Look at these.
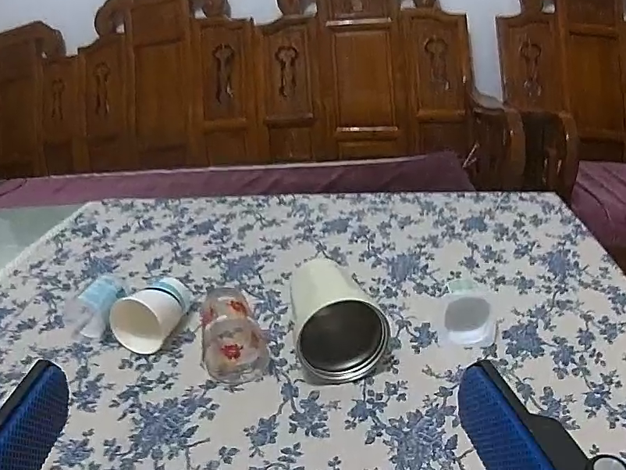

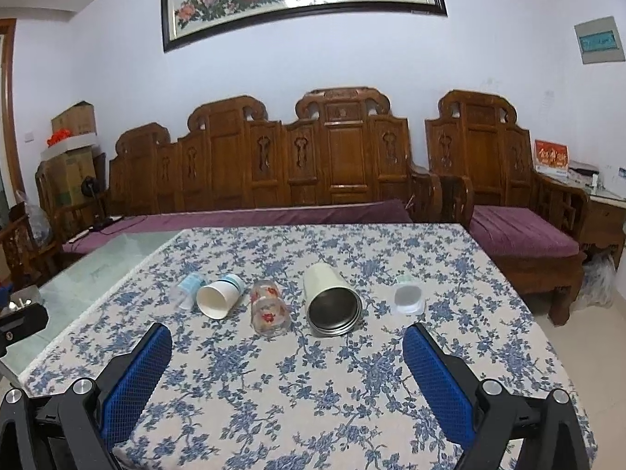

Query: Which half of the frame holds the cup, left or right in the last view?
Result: Left
